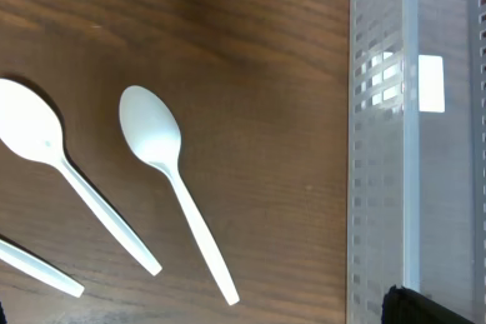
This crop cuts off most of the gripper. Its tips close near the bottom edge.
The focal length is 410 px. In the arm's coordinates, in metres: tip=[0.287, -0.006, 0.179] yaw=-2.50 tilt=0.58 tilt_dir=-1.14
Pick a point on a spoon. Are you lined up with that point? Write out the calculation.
Spoon: at (150, 128)
Going straight down, the gripper lands at: (148, 243)
Gap right in the picture: about 0.000 m
Gap up in the picture: about 0.080 m
Picture right, in the arm's axes = (cos(yaw), sin(yaw)) = (cos(-2.50), sin(-2.50)) = (-0.801, -0.598)
Picture up, in the arm's axes = (-sin(yaw), cos(yaw)) = (0.598, -0.801)
Move = gap right * picture right + gap up * picture up = 0.000 * (-0.801, -0.598) + 0.080 * (0.598, -0.801) = (0.048, -0.064) m
Target = tip + move = (0.287, -0.006) + (0.048, -0.064) = (0.335, -0.070) m
Length of the move = sqrt(0.048^2 + (-0.064)^2) = 0.080 m
Lined up (within 0.02 m)? 0.080 >= 0.02, so no
